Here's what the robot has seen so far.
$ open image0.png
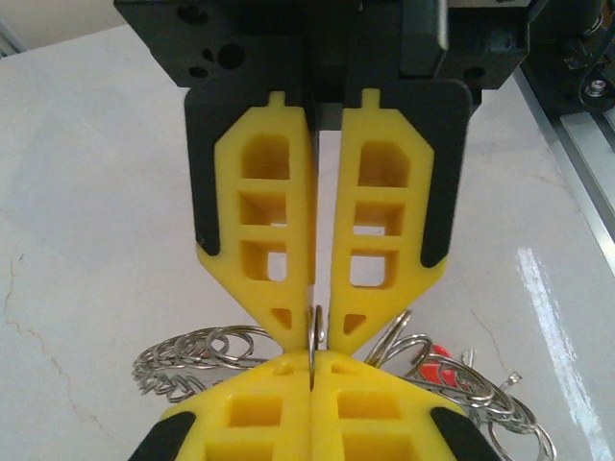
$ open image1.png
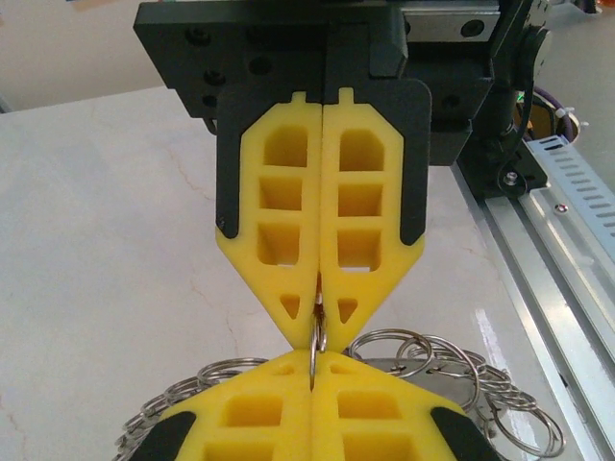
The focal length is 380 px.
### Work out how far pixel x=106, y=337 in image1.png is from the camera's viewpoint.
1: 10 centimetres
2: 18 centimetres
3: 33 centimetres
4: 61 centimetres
3

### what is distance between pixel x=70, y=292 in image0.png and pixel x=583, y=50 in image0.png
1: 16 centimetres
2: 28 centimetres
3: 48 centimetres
3

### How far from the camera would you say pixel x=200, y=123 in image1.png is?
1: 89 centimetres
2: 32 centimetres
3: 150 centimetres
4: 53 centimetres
4

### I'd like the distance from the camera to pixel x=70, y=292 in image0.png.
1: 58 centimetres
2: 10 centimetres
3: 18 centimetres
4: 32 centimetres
4

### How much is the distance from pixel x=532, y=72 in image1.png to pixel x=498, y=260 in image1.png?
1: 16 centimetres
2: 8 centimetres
1

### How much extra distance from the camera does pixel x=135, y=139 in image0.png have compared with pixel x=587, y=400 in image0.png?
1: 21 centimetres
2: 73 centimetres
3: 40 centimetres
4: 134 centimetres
1

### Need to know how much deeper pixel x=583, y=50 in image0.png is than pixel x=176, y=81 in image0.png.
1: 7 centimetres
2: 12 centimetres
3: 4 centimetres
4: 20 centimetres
4

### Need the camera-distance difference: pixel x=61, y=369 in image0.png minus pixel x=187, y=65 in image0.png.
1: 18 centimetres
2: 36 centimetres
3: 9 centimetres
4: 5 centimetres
1

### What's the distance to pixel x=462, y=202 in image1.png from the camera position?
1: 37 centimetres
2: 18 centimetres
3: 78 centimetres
1

